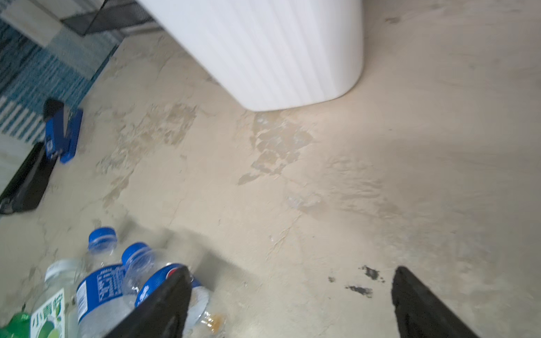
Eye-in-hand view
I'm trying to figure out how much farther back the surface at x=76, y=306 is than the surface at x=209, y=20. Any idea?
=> Close to 0.114 metres.
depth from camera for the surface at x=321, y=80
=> Maybe 0.267 metres.
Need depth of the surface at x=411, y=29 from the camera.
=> Its depth is about 0.298 metres.
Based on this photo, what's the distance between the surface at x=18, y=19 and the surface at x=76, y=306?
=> Somewhere around 0.646 metres.
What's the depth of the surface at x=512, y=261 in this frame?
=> 0.180 metres.
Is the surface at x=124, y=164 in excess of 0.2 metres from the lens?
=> Yes.
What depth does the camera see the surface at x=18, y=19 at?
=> It's roughly 0.580 metres from the lens.
